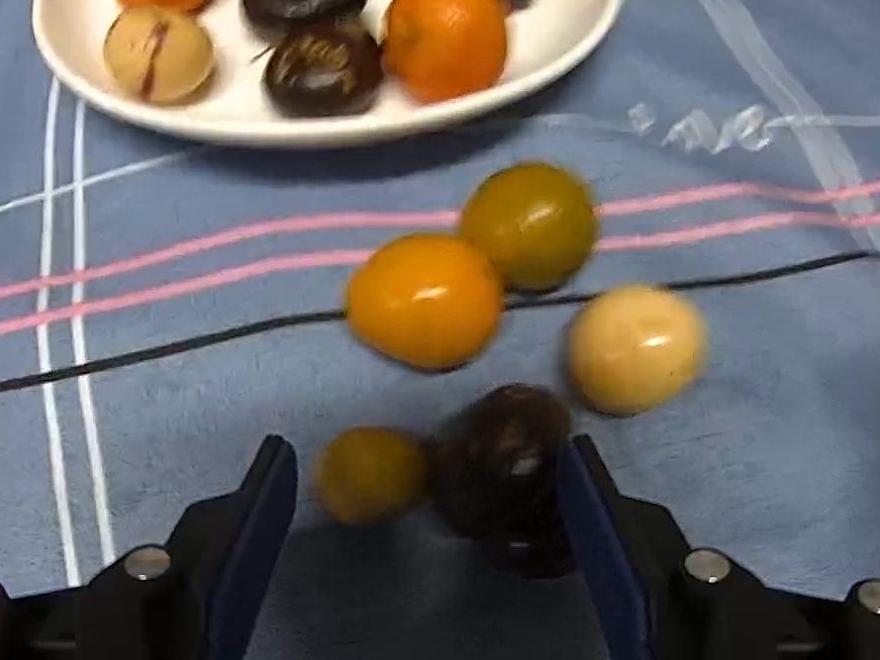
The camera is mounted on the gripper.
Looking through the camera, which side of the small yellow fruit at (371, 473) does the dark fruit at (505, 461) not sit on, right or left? left
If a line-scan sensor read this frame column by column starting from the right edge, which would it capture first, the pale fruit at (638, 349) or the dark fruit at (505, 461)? the pale fruit
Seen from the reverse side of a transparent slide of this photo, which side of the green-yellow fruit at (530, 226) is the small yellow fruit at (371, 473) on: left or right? right
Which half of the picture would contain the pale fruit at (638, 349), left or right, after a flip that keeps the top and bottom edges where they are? left
